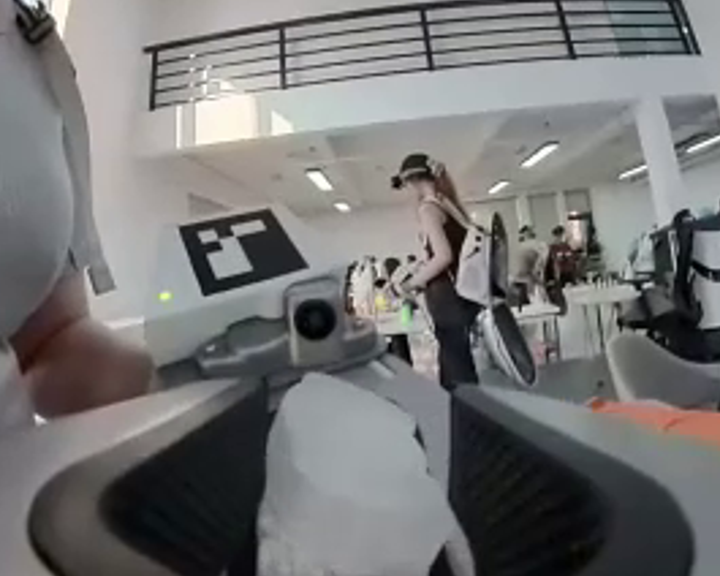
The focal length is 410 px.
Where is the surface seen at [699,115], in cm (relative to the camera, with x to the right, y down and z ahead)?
(435.2, -193.2, 396.8)

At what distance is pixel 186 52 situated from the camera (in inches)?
149.01

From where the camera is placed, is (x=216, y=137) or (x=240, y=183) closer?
(x=216, y=137)

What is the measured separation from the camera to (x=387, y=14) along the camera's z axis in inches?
140.59

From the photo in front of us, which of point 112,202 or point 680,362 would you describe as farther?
point 112,202

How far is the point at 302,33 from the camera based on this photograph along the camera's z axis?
12.095 ft

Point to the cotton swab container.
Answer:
(349, 547)

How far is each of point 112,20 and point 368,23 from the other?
8.835 feet

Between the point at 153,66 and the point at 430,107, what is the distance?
10.131ft

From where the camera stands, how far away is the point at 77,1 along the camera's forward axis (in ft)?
8.830

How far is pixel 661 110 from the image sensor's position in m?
3.303

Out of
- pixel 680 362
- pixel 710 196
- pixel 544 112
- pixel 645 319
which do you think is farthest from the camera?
pixel 710 196

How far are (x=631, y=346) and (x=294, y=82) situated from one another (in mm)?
3801

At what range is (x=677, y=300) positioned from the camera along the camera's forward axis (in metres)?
2.513

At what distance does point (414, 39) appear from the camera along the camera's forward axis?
3577 millimetres

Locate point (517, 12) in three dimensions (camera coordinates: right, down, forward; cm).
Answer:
(169.7, -281.3, 347.3)

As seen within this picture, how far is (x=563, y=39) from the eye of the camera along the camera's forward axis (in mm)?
3441

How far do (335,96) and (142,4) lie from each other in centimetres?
261.3
